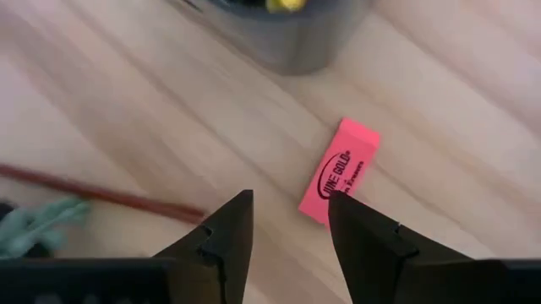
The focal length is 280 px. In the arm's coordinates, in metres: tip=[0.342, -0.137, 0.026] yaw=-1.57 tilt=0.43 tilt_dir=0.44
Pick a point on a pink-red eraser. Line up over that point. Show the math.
Pink-red eraser: at (338, 172)
Spot straight below the gripper: (300, 191)
Error right in the image: about 0.019 m
Error up in the image: about 0.010 m
Image right, in the arm's axes = (cos(yaw), sin(yaw)) = (cos(-1.57), sin(-1.57)) = (0.001, -1.000)
Image up, in the arm's axes = (-sin(yaw), cos(yaw)) = (1.000, 0.001)
Move = error right * image right + error up * image up = 0.019 * (0.001, -1.000) + 0.010 * (1.000, 0.001) = (0.010, -0.019) m
Goal = tip + move = (0.342, -0.137) + (0.010, -0.019) = (0.352, -0.156) m
Length of the move = sqrt(0.010^2 + (-0.019)^2) = 0.021 m
Lined up already (within 0.02 m)? 0.021 >= 0.02, so no
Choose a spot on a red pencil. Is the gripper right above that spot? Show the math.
Red pencil: at (101, 194)
Spot straight below the gripper: (300, 191)
Error right in the image: about -0.114 m
Error up in the image: about -0.005 m
Image right, in the arm's axes = (cos(yaw), sin(yaw)) = (cos(-1.57), sin(-1.57)) = (0.001, -1.000)
Image up, in the arm's axes = (-sin(yaw), cos(yaw)) = (1.000, 0.001)
Move = error right * image right + error up * image up = -0.114 * (0.001, -1.000) + (-0.005) * (1.000, 0.001) = (-0.005, 0.114) m
Goal = tip + move = (0.342, -0.137) + (-0.005, 0.114) = (0.337, -0.023) m
Length of the move = sqrt((-0.005)^2 + 0.114^2) = 0.114 m
Lined up (within 0.02 m)? 0.114 >= 0.02, so no
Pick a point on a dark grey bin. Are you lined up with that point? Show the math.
Dark grey bin: at (286, 30)
Spot straight below the gripper: (300, 191)
Error right in the image: about -0.007 m
Error up in the image: about 0.083 m
Image right, in the arm's axes = (cos(yaw), sin(yaw)) = (cos(-1.57), sin(-1.57)) = (0.001, -1.000)
Image up, in the arm's axes = (-sin(yaw), cos(yaw)) = (1.000, 0.001)
Move = error right * image right + error up * image up = -0.007 * (0.001, -1.000) + 0.083 * (1.000, 0.001) = (0.083, 0.007) m
Goal = tip + move = (0.342, -0.137) + (0.083, 0.007) = (0.425, -0.130) m
Length of the move = sqrt(0.083^2 + 0.007^2) = 0.083 m
Lined up (within 0.02 m)? 0.083 >= 0.02, so no
